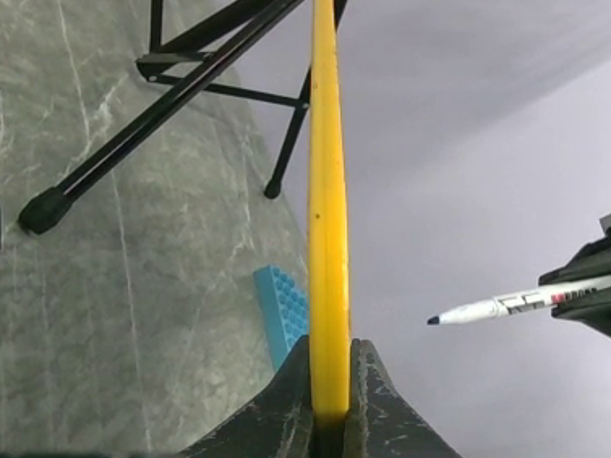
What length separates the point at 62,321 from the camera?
0.367 meters

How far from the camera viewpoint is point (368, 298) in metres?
0.853

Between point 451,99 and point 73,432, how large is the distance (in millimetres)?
647

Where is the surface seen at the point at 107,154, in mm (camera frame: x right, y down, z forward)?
(-117, -44, 396)

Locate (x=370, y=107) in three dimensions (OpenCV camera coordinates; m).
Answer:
(0.089, -0.162, 0.862)

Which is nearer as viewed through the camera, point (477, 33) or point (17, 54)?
point (17, 54)

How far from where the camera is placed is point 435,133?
835 millimetres

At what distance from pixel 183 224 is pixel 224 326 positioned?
9.3 cm

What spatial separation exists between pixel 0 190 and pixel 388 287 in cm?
56.1

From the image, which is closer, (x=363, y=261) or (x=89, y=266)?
(x=89, y=266)

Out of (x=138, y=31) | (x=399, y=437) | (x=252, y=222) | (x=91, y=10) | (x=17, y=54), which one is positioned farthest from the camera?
(x=252, y=222)

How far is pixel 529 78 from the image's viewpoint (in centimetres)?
80.3

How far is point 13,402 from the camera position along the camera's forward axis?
1.023 ft

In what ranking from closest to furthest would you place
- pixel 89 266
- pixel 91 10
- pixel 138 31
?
1. pixel 89 266
2. pixel 91 10
3. pixel 138 31

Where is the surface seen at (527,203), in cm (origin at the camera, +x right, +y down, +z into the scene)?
(28.6, -3.4, 79.7)

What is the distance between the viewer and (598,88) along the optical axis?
778 mm

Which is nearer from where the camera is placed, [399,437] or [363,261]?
[399,437]

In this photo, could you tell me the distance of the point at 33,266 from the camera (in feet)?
1.202

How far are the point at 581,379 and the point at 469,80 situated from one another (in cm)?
41.4

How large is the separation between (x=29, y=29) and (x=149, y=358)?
9.57 inches

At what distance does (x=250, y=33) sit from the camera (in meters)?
0.458

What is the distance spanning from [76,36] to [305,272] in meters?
0.385

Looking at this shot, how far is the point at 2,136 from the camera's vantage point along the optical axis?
0.392 metres
